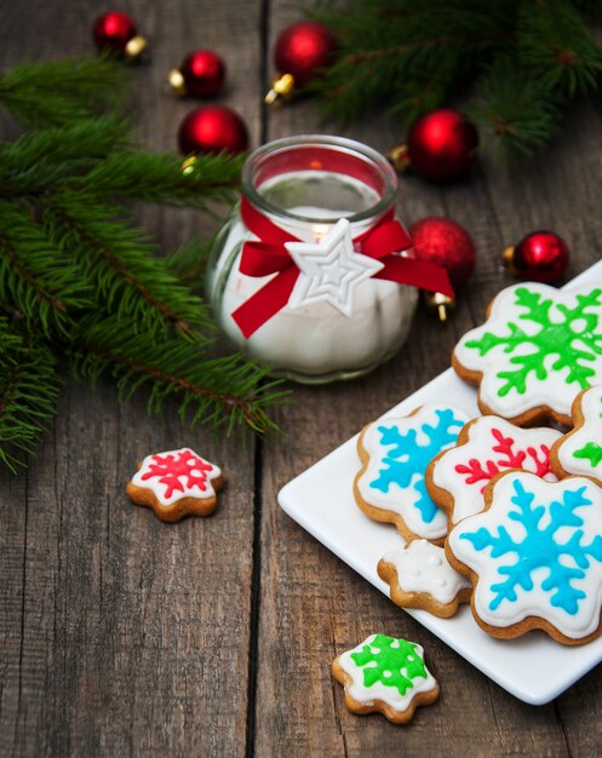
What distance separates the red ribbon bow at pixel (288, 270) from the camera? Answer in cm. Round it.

68

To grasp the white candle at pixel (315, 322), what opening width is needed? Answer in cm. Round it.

8

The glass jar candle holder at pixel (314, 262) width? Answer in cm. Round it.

8

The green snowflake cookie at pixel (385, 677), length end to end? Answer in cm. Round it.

4

